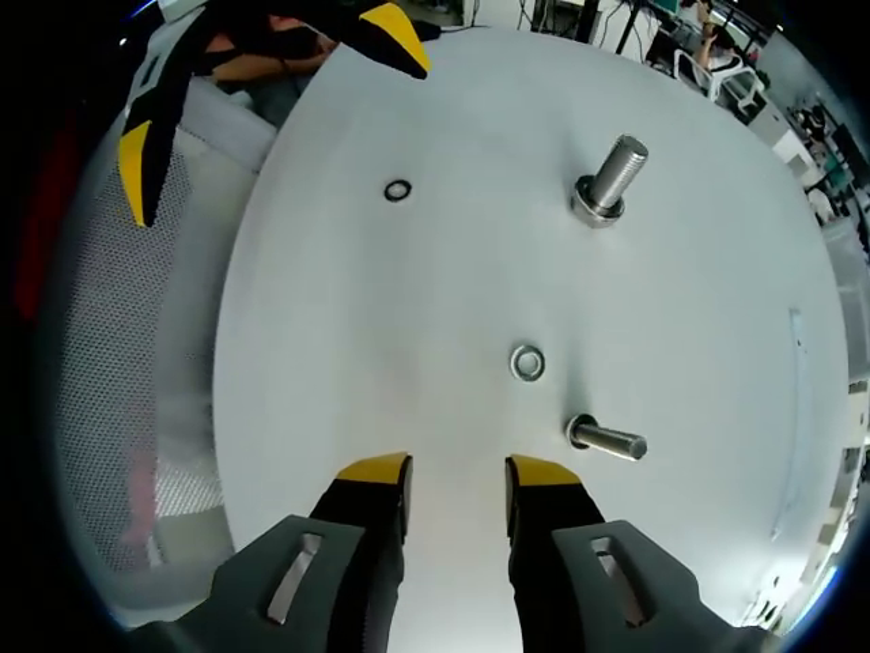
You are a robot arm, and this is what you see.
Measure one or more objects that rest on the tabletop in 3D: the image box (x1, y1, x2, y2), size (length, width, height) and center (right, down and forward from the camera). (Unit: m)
silver metal bolt: [566, 415, 647, 461]; [0.017, 0.012, 0.061]; [0.072, 0.048, 0.107] m

